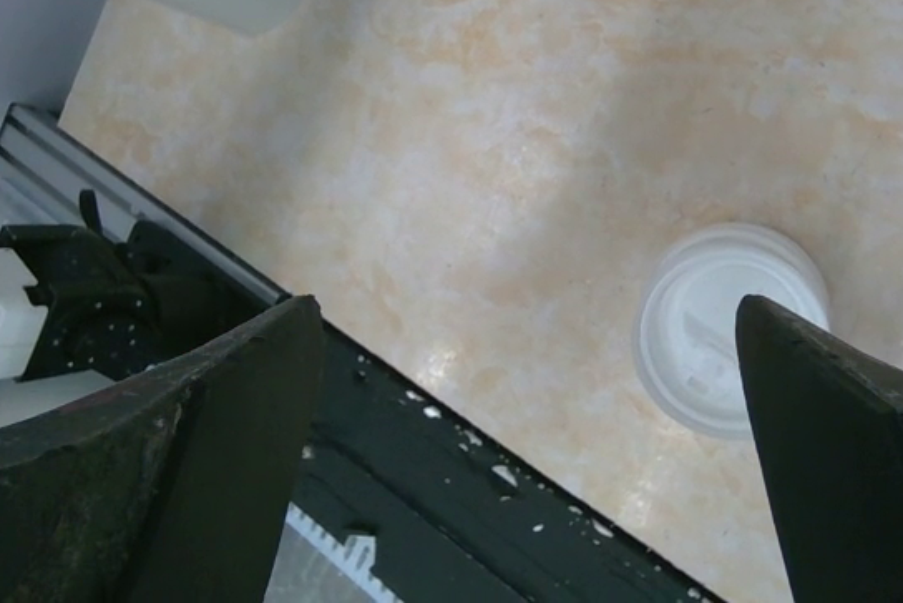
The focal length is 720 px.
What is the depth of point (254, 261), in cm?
52.2
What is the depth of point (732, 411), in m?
0.35
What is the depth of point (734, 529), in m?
0.38
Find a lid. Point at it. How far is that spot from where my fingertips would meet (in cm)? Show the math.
Where the fingertips would meet: pixel (529, 308), depth: about 14.9 cm
Lid: pixel (736, 261), depth: about 34.0 cm
Ahead = object depth - fingertip depth = 34.0 - 14.9 = 19.1 cm
Right of the fingertips: about 9.3 cm
Down from the fingertips: about 0.4 cm
Straight-line distance = sqrt(ahead^2 + right^2 + down^2) = sqrt(19.1^2 + 9.3^2 + 0.4^2) = 21.2 cm
